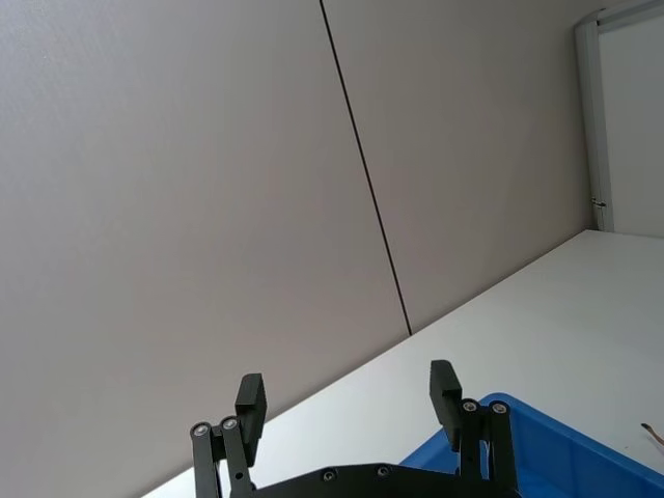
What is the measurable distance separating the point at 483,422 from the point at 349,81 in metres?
0.448

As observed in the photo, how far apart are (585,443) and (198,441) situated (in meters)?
0.279

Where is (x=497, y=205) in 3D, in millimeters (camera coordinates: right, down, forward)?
(264, -59, 657)

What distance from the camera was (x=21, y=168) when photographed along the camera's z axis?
37.0cm

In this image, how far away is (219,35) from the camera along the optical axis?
0.432 metres

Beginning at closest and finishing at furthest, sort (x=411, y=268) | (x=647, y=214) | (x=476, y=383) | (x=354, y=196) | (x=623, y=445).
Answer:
1. (x=623, y=445)
2. (x=476, y=383)
3. (x=354, y=196)
4. (x=411, y=268)
5. (x=647, y=214)

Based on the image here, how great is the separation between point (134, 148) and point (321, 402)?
0.364 metres

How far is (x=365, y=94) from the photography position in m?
0.521

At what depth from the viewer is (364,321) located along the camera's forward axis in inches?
22.48

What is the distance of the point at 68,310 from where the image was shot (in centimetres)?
40.3

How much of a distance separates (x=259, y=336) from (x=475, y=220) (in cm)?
37.4

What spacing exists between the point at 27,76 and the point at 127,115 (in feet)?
0.274

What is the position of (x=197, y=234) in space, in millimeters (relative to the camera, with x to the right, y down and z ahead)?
(-150, -9, 451)

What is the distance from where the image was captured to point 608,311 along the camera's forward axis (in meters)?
0.526

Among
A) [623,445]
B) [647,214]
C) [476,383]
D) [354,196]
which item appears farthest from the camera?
[647,214]

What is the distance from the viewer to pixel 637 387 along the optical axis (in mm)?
401

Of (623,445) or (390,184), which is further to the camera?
(390,184)

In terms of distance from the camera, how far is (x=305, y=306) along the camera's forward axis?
0.525 m

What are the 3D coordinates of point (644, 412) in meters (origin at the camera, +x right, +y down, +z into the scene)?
(0.287, 0.156, 0.373)

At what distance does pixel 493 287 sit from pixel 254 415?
58.0 cm

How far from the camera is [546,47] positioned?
646 millimetres

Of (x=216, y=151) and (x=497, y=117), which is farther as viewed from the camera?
(x=497, y=117)
